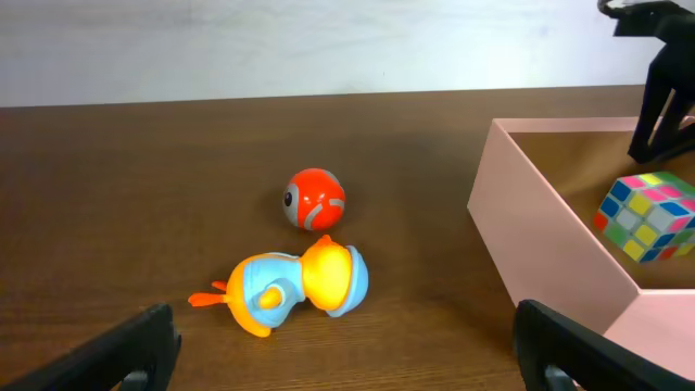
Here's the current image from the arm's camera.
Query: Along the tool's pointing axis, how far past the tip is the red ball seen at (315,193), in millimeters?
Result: Approximately 209 millimeters.
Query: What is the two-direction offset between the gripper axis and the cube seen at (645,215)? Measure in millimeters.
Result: The alignment correction needed for the cube seen at (645,215) in gripper coordinates is 257 millimeters to the right and 76 millimeters down.
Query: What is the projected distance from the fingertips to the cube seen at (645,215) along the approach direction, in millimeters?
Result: That'd be 194 millimeters.
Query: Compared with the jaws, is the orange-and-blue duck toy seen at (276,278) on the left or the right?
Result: The answer is left.
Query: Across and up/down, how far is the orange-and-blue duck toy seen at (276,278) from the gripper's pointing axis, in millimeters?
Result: Move 49 millimeters to the left and 82 millimeters down.
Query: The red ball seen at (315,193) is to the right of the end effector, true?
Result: nope
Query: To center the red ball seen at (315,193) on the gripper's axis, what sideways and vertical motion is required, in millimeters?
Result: To line the gripper up with the red ball seen at (315,193) in its own frame, it should move 30 millimeters to the left and 63 millimeters down.
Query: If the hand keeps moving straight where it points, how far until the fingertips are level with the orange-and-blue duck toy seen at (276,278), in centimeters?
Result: 11.8 centimeters ahead.
